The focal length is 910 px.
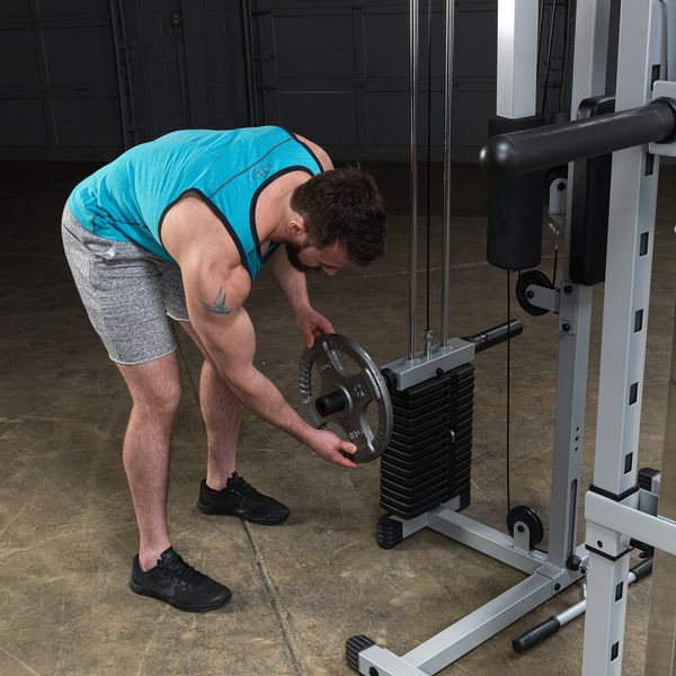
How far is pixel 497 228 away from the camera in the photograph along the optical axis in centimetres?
178

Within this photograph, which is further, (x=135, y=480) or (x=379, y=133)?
(x=379, y=133)

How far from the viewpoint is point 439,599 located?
7.47ft

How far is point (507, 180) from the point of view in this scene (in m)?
1.73

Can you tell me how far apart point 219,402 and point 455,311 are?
6.55ft

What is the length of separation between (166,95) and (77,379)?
4607 millimetres

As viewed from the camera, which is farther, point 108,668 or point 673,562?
point 108,668

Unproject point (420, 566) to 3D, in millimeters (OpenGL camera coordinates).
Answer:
(218, -601, -2402)

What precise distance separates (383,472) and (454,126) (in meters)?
5.44

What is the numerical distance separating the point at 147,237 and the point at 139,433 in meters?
0.48

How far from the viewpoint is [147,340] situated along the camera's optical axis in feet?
6.91

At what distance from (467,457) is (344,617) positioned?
558 mm

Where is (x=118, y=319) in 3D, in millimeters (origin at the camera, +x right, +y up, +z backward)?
(-500, 42, -2082)

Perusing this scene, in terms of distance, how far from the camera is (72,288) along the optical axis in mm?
4812

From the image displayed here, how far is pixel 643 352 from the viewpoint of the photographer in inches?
51.1

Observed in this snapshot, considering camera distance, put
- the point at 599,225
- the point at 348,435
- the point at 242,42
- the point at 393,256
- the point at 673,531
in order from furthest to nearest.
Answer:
the point at 242,42, the point at 393,256, the point at 348,435, the point at 599,225, the point at 673,531

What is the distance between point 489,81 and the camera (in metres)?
7.12

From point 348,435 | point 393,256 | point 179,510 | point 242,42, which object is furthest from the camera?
point 242,42

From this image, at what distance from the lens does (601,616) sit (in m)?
1.38

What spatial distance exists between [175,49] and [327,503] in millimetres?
5794

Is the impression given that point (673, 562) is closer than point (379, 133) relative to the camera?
Yes

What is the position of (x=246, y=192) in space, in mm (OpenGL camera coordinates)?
(-187, 298, -1862)

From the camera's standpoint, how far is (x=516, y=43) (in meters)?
1.60
